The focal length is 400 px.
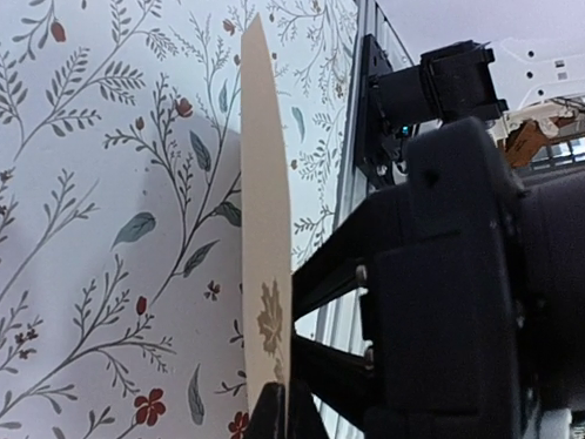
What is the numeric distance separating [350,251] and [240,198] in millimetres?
138

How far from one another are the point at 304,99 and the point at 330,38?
10.8cm

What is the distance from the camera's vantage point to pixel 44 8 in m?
0.139

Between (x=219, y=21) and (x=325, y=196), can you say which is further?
(x=325, y=196)

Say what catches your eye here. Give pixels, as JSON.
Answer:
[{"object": "thin pale sheet", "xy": [266, 213]}]

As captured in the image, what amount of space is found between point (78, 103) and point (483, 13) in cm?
59.2

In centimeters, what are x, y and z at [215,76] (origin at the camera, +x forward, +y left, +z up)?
(22.9, 4.7, 8.6)

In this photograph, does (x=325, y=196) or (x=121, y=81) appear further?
(x=325, y=196)

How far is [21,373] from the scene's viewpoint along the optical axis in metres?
0.119

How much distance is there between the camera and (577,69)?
258 millimetres

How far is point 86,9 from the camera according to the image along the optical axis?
15.8cm

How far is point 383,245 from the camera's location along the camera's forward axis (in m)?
0.094

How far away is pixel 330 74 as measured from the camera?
1.181 ft

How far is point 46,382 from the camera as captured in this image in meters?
0.127

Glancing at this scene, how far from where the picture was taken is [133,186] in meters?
0.175

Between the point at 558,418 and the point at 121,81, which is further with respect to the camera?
the point at 121,81

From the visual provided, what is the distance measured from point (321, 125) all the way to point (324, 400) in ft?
0.837

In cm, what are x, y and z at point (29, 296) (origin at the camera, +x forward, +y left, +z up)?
(12.8, 9.9, -3.1)
